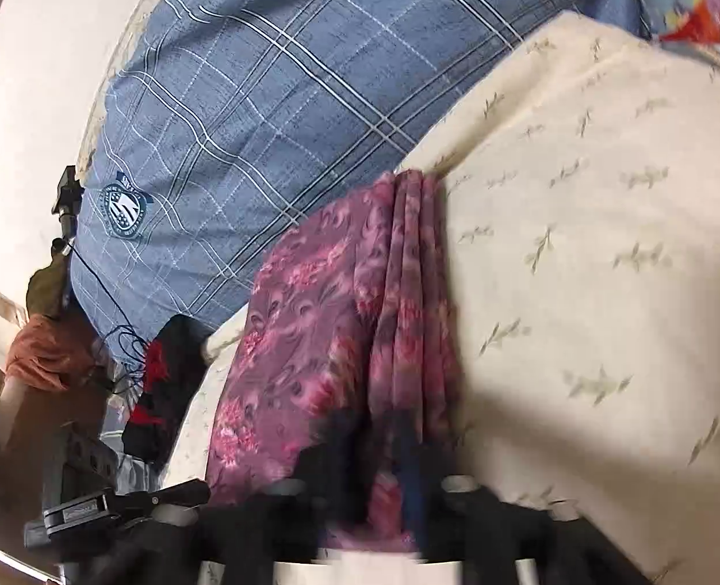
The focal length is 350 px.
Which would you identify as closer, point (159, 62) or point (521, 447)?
point (521, 447)

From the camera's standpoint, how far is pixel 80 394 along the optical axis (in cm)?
66.4

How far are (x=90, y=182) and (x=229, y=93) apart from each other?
0.370 meters

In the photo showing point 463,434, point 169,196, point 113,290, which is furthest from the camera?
point 113,290

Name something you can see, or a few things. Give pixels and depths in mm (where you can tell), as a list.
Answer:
- garment (309, 334)
- orange cloth (45, 351)
- blue plaid pillow (269, 75): 325 mm

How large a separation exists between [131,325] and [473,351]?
731 millimetres

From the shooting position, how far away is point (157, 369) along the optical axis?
591 millimetres

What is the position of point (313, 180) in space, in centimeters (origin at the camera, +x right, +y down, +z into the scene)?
(-5.2, -12.7, 38.6)

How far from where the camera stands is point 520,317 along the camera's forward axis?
14.0 centimetres

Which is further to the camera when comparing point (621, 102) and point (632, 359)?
point (621, 102)

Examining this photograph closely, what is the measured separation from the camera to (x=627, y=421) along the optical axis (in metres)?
0.086

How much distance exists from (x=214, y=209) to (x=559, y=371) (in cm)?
45.4

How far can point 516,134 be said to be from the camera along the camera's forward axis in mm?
236

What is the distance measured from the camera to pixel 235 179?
41.1 cm

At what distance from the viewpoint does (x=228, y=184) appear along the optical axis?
41.8 cm

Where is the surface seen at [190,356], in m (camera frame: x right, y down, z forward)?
(-0.299, 0.108, 0.561)

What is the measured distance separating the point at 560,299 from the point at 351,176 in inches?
11.42

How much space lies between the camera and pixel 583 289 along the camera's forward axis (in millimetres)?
120
